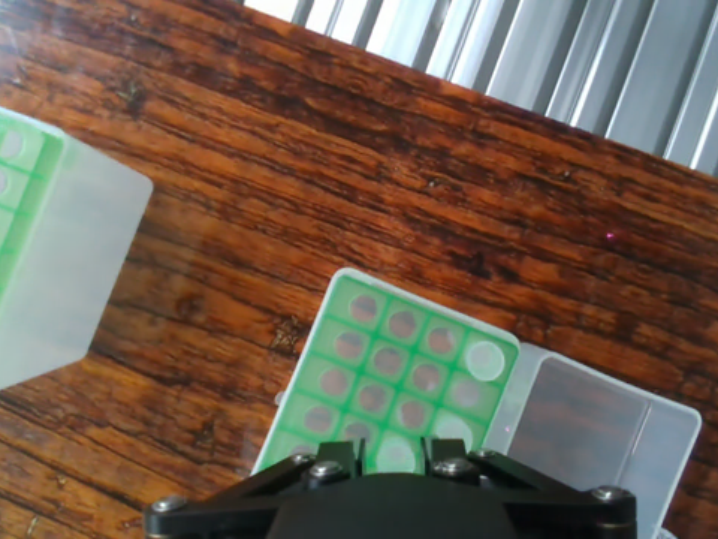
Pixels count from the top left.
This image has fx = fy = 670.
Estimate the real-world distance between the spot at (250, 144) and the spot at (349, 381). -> 19.8 cm
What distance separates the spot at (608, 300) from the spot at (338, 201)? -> 17.9 cm
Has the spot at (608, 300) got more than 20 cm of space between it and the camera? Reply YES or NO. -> YES
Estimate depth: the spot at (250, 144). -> 42.5 cm
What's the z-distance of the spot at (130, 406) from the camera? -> 42.5 cm
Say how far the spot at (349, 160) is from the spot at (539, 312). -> 15.2 cm
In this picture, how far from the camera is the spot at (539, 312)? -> 41.6 cm
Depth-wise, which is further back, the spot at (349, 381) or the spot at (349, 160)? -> The spot at (349, 160)
